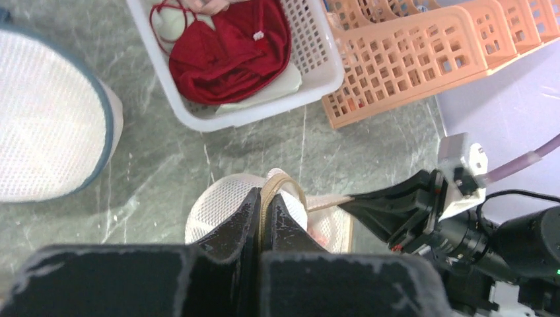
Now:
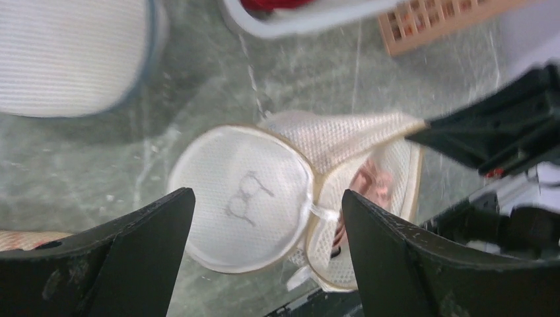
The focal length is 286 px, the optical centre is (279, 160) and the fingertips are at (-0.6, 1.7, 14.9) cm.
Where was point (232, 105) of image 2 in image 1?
[188, 178]
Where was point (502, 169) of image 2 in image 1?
[401, 245]
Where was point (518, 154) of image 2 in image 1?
[407, 234]
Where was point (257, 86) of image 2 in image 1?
[211, 160]
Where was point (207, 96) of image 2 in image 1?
[166, 171]
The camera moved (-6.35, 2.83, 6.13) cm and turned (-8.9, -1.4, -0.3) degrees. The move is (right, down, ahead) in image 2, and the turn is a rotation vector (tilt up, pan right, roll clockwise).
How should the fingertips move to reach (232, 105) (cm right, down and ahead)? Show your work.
Same point in image 1: (188, 178)
Lens distortion: small
Corrected for the turn = (188, 178) rotated by (8.9, 1.4, 0.3) degrees = (195, 133)
Parallax in x = 195 - 232 = -37 px
Pixels from centre = 195 - 279 = -84 px
Depth = (focal length * move right - pixels from centre * move ahead) / parallax = (286 * (-6.35) - (-84) * 6.13) / (-37) = (-1816.1 - (-514.92)) / (-37) = -1301.18 / (-37) = 35.2 cm
Right of the camera = (x - centre x) * depth / focal length = (232 - 279) * 35.2 / 286 = -5.8 cm
Down from the camera = (y - centre y) * depth / focal length = (105 - 160) * 35.2 / 286 = -6.8 cm
From the fingertips = (right, down, depth) - fingertips = (-5.8, -6.8, 35.2) - (-0.6, 1.7, 14.9) = (-5.2, -8.5, 20.3) cm
Is that point where the fingertips would close? no
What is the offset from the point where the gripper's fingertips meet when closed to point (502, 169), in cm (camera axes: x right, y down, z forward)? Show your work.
Same point in image 1: (401, 245)
Lens distortion: small
Corrected for the turn = (401, 245) rotated by (8.9, 1.4, 0.3) degrees = (405, 200)
Parallax in x = 405 - 502 = -97 px
Pixels from centre = 405 - 279 = 126 px
Depth = (focal length * move right - pixels from centre * move ahead) / parallax = (286 * (-6.35) - 126 * 6.13) / (-97) = (-1816.1 - 772.38) / (-97) = -2588.48 / (-97) = 26.7 cm
Right of the camera ≈ 21.2 cm
Down from the camera ≈ 0.9 cm
From the fingertips = (right, down, depth) - fingertips = (21.2, 0.9, 26.7) - (-0.6, 1.7, 14.9) = (21.8, -0.8, 11.8) cm
Is that point where the fingertips would close? no
